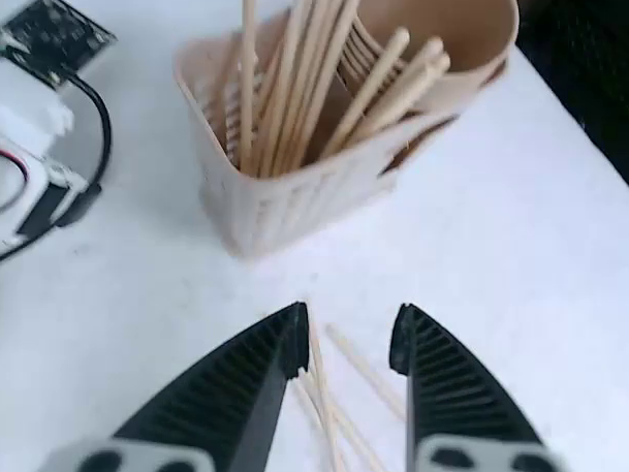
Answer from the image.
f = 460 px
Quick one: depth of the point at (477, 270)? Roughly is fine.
Approx. 359 millimetres
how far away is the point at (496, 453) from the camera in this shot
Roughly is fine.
Approx. 76 millimetres
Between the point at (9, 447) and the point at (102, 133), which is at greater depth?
The point at (102, 133)
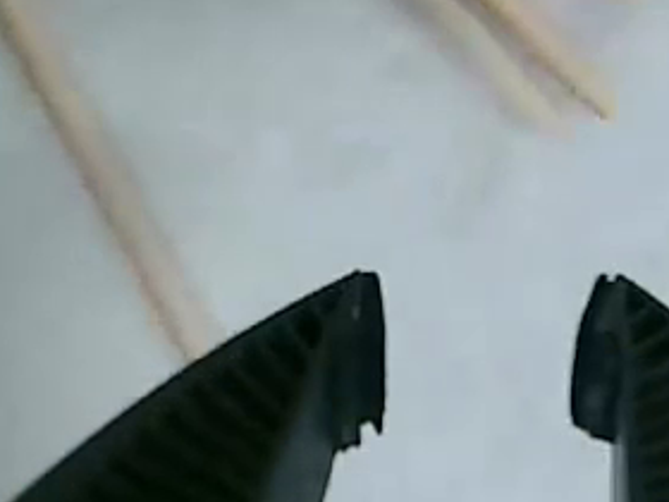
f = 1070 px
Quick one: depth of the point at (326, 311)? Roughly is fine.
Approx. 126 millimetres
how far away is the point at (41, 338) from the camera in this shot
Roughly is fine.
Approx. 183 millimetres
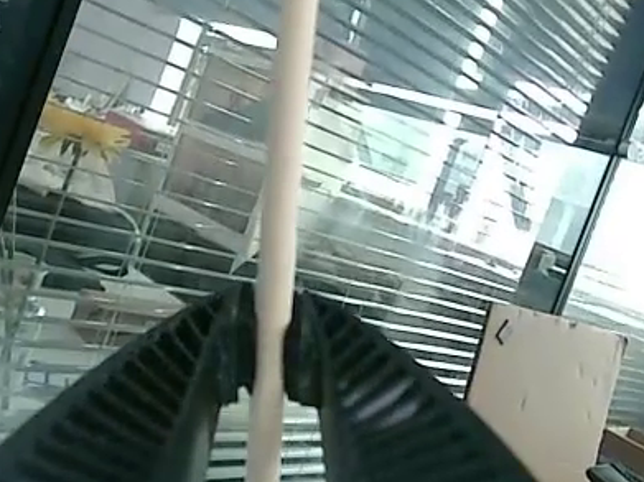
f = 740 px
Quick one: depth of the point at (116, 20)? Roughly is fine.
Approx. 619 millimetres
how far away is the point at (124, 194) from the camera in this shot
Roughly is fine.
Approx. 682 millimetres
